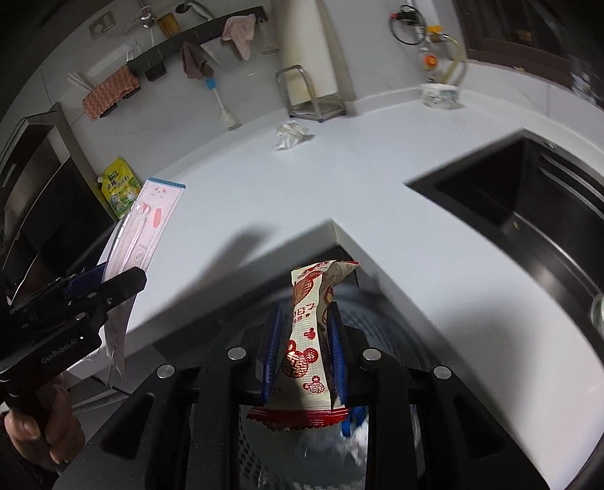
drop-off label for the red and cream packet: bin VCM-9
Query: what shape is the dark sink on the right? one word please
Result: rectangular
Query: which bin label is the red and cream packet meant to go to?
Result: bin VCM-9
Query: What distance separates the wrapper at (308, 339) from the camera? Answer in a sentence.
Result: The wrapper at (308, 339) lies at roughly 9.3 centimeters from the camera.
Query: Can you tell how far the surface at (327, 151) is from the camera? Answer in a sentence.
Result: Seen from the camera, the surface at (327, 151) lies at a depth of 36.6 centimeters.
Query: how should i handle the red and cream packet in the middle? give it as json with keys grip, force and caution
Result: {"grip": "pinch it from both sides near the middle", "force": "light", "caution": "it's thin and flexible, so don't squeeze hard in case anything is left inside"}
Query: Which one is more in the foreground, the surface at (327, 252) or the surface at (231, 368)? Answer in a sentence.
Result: Comparing the surface at (327, 252) and the surface at (231, 368), the smaller distance from the camera belongs to the surface at (231, 368).
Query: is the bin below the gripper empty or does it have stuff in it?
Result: it already has a few bits of stuff in it.
